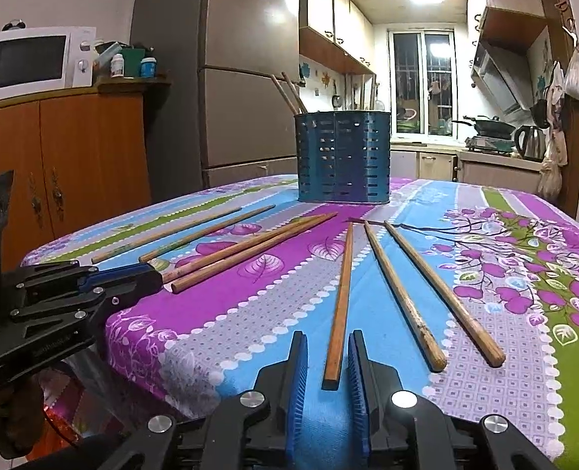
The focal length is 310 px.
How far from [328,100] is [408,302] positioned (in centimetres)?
323.3

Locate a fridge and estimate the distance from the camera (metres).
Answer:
(222,73), 0.931 metres

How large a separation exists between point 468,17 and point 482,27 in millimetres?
1339

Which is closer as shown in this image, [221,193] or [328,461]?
[328,461]

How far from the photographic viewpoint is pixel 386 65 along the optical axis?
3.049 m

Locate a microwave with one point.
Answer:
[36,63]

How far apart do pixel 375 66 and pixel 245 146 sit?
280.4 cm

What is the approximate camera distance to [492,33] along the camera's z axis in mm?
1344

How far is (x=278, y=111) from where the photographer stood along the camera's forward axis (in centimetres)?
120.8

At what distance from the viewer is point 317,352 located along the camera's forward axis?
12.9 cm

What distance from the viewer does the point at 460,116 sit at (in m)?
2.863

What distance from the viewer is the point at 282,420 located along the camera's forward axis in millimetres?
71

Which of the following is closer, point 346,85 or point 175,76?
point 175,76

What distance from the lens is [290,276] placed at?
21.2 cm

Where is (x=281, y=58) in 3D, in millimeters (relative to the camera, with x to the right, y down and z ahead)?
(-55, -757, 1159)

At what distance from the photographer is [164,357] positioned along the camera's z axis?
0.132 m

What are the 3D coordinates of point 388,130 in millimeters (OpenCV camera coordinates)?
(141, -156, 415)

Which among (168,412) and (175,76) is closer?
(168,412)

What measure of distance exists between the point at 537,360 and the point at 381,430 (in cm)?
9.3
